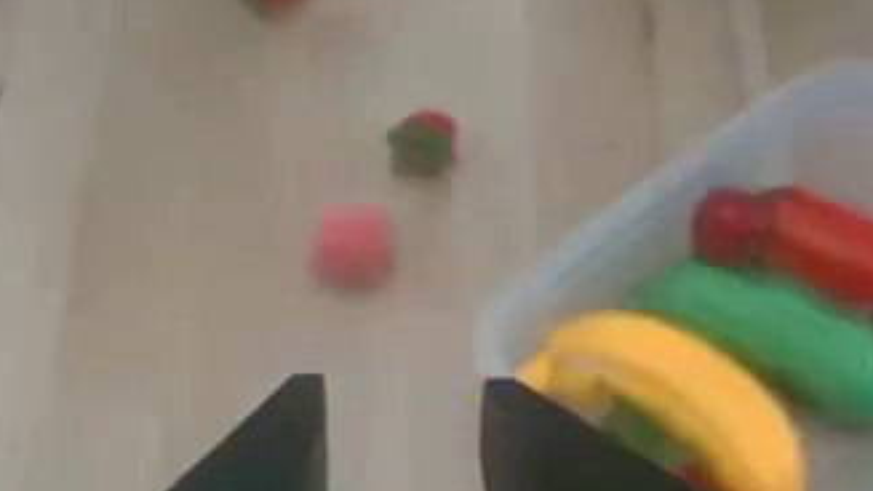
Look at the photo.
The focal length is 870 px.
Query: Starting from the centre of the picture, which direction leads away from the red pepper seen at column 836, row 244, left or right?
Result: left
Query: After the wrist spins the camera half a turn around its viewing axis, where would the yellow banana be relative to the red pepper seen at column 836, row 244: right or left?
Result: right
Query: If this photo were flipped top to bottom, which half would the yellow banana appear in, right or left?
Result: right
